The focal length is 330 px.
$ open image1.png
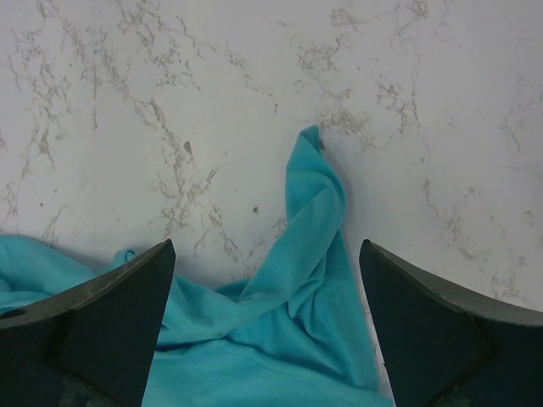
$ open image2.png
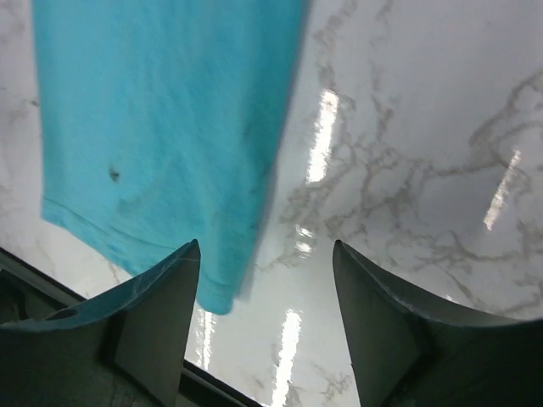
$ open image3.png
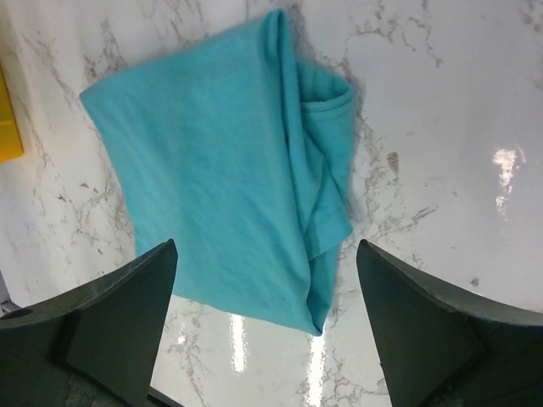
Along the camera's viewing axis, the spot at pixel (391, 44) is 19.4 centimetres out.
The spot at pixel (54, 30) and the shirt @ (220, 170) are 25.0 centimetres apart.
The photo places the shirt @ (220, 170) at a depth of 25.2 centimetres.
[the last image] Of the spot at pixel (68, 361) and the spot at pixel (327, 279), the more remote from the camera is the spot at pixel (327, 279).
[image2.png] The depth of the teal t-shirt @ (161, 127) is 19.5 centimetres.
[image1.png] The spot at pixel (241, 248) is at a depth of 29.1 centimetres.
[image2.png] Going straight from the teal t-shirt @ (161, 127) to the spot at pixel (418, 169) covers 14.2 centimetres.
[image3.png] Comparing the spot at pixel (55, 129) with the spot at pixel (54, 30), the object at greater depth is the spot at pixel (55, 129).
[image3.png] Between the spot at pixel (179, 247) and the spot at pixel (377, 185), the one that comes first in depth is the spot at pixel (377, 185).
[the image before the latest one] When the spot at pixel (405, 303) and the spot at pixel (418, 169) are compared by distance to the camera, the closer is the spot at pixel (405, 303).
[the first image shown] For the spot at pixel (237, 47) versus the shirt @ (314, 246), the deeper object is the spot at pixel (237, 47).
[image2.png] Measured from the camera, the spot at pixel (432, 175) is 13.5 centimetres away.
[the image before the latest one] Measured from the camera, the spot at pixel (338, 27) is 13.9 centimetres away.
